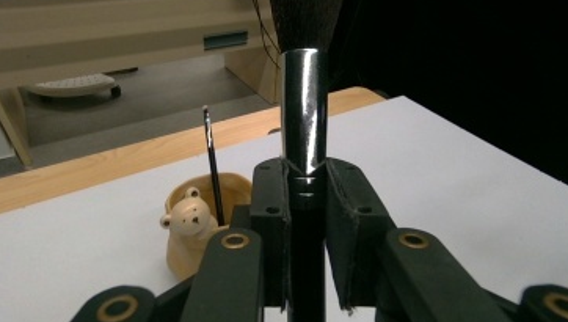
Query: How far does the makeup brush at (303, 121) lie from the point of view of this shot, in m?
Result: 0.086m
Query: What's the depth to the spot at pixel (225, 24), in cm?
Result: 147.5cm
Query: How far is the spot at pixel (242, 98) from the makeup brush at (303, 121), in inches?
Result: 72.5in
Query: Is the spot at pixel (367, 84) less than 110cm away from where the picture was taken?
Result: no
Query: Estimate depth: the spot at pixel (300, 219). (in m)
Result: 0.090m
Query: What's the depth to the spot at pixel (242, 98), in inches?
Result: 74.1in
